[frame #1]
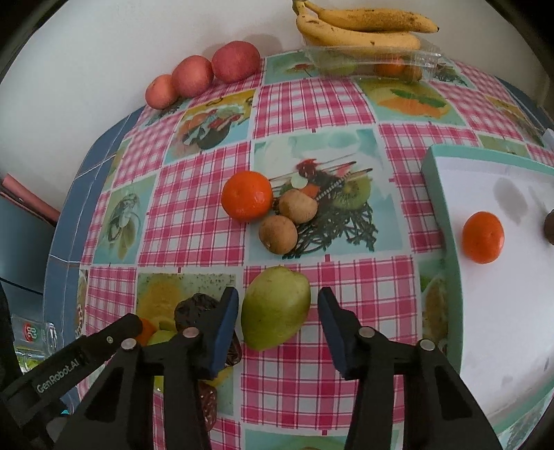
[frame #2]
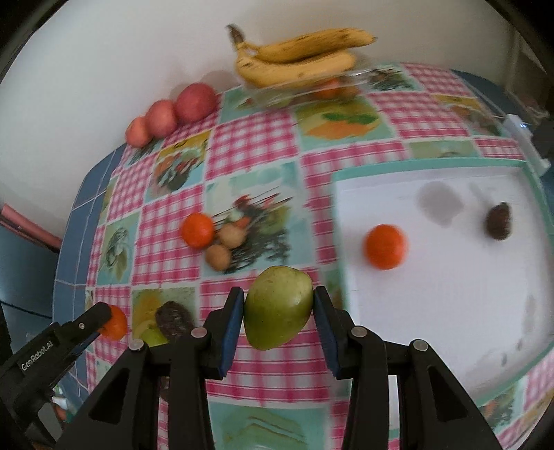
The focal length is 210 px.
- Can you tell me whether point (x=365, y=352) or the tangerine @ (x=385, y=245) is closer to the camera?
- Point (x=365, y=352).
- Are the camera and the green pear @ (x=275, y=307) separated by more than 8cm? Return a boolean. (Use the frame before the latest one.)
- True
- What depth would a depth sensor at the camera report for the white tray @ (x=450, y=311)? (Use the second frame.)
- About 12.9cm.
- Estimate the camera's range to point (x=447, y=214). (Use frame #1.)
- About 10.0cm.
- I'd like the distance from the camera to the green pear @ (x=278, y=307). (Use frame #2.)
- About 10.4cm.
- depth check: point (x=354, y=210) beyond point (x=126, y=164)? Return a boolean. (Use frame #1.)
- False
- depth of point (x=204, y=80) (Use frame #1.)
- About 25.8cm.
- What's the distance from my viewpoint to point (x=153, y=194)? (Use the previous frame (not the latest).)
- About 21.4cm.
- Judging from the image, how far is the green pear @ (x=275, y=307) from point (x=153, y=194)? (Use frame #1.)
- About 19.8cm.
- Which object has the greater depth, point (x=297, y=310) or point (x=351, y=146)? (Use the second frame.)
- Point (x=351, y=146).
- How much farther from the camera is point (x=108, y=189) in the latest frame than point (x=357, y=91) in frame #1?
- 16.4cm.
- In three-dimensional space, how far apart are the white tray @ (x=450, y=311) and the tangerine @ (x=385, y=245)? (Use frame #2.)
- About 9.2cm.
